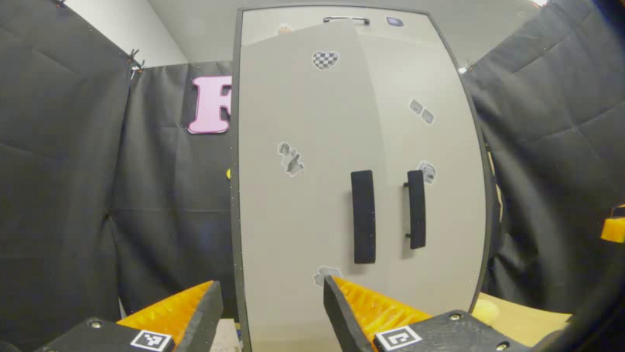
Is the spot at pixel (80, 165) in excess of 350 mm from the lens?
yes
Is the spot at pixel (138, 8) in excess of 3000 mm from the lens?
no
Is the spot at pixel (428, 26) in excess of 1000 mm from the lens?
no
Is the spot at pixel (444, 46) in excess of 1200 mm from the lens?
no
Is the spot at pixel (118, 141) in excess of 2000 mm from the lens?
no
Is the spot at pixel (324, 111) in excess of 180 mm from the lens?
yes
